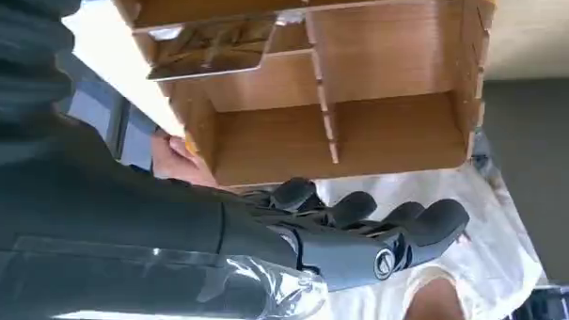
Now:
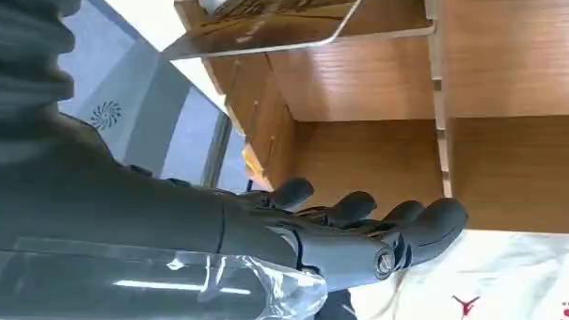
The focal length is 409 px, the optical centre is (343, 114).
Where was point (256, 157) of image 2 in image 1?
[192, 141]
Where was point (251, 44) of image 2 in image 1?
[210, 70]
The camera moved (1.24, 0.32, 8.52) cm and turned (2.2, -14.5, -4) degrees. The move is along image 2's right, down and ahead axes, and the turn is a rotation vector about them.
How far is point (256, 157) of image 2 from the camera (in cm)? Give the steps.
Same point in image 1: (192, 141)
Lens distortion: small
Without the rotation = (192, 141) rotated by (-2.2, 14.5, 4) degrees = (299, 148)
Disparity in x = 299 - 256 = 43 px
Pixels from centre = 299 - 343 = -44 px
Depth = (focal length · move right - pixels from centre · move ahead) / disparity = (409 · 1.24 - (-44) · 8.52) / 43 = (507.16 - (-374.88)) / 43 = 882.04 / 43 = 20.5 cm
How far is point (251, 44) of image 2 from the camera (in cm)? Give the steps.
Same point in image 1: (210, 70)
Lens distortion: small
Without the rotation = (210, 70) rotated by (-2.2, 14.5, 4) degrees = (321, 82)
Disparity in x = 321 - 251 = 70 px
Pixels from centre = 321 - 343 = -22 px
Depth = (focal length · move right - pixels from centre · move ahead) / disparity = (409 · 1.24 - (-22) · 8.52) / 70 = (507.16 - (-187.44)) / 70 = 694.6 / 70 = 9.9 cm
